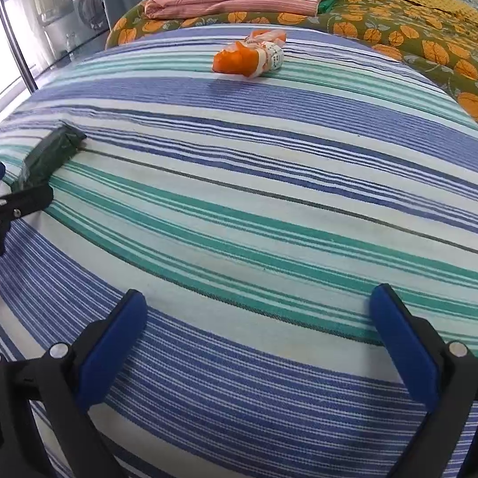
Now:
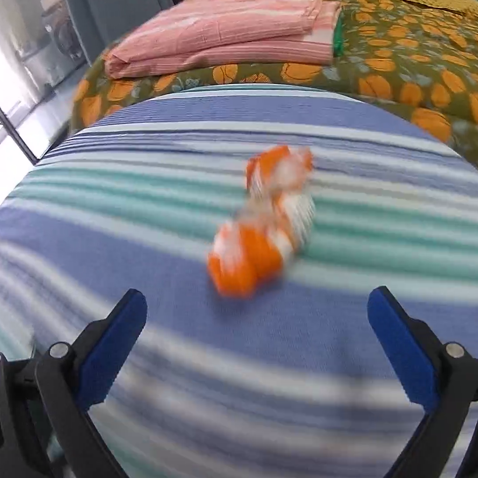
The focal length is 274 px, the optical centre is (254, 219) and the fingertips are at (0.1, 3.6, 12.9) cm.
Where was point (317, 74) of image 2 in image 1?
[303, 19]
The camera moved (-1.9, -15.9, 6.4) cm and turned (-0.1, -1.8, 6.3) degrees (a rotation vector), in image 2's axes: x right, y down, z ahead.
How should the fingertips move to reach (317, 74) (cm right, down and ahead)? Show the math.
Same point in image 1: (303, 19)
Lens distortion: too large to triangulate
Depth by eye ≈ 28.0 cm
Right of the camera ≈ 7.2 cm
Down from the camera ≈ -16.8 cm
Offset = (right, down, depth) - fingertips = (7.2, -16.8, 28.0) - (0.1, 3.6, 12.9) = (7.1, -20.4, 15.1) cm
Is that point where the fingertips would close? no
